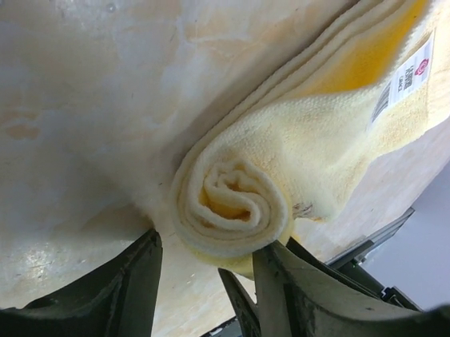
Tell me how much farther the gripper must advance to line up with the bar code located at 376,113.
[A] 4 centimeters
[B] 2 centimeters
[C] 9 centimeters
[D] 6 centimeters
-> D
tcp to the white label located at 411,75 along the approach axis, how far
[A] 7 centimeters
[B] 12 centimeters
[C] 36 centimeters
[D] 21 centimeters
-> A
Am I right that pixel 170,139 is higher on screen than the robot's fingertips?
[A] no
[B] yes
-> B
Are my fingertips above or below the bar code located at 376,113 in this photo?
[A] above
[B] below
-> B
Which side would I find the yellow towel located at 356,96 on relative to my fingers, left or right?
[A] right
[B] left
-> A
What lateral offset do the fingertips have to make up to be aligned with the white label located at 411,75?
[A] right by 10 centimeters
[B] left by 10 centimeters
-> A
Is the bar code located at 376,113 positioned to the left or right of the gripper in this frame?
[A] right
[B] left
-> A
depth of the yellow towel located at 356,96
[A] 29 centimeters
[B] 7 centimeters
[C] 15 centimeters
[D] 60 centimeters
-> C
